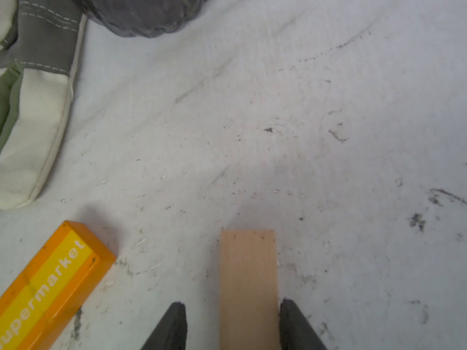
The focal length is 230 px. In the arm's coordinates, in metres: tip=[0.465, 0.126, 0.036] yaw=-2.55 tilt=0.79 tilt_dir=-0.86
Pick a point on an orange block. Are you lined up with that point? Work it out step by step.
Orange block: at (32, 312)
Going straight down, the gripper lands at: (226, 312)
Error right in the picture ≈ -0.089 m
Error up in the picture ≈ -0.002 m
Picture right, in the arm's axes = (cos(yaw), sin(yaw)) = (cos(-2.55), sin(-2.55)) = (-0.830, -0.558)
Picture up, in the arm's axes = (-sin(yaw), cos(yaw)) = (0.558, -0.830)
Move = error right × picture right + error up × picture up = -0.089 × (-0.830, -0.558) + (-0.002) × (0.558, -0.830) = (0.073, 0.051) m
New position = tip + move = (0.465, 0.126) + (0.073, 0.051) = (0.538, 0.177) m
Length of the move = √(0.073² + 0.051²) = 0.089 m
Lined up (within 0.02 m)? 0.089 ≥ 0.02, so no
